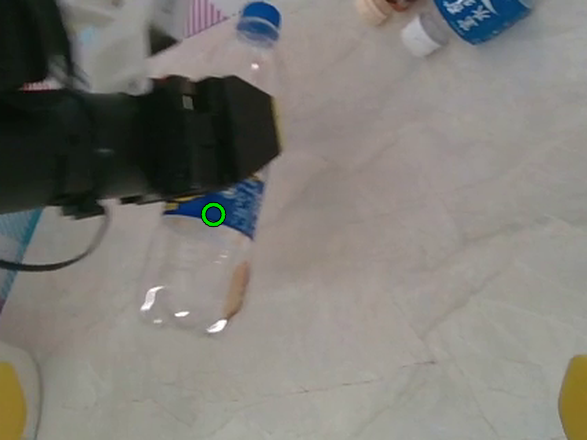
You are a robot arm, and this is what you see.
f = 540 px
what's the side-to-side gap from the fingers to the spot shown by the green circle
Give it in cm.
4.1 cm left to line up with the spot shown by the green circle.
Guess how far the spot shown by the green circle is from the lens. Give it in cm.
30.9 cm from the camera.
